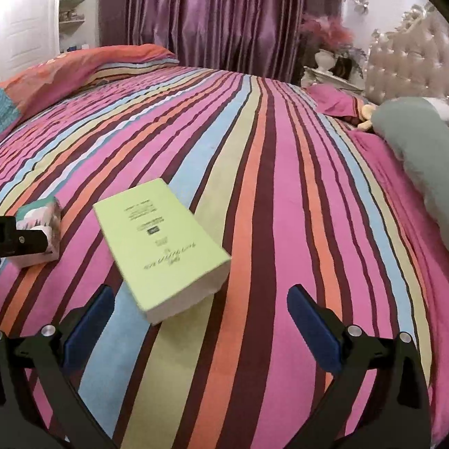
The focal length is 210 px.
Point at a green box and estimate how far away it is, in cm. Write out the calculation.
Pixel: (159, 247)
Opposite edges: (118, 267), (202, 226)
Apparent size = √((202 - 118)² + (267 - 226)²) = 93 px
True size ≈ 5.3 cm
Distance = focal length · true size / apparent size = 210 · 5.3 / 93 = 12.0 cm
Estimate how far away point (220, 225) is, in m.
0.192
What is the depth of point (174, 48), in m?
1.845
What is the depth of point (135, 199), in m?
0.138
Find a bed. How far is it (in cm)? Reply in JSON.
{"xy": [266, 166], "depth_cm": 26.7}
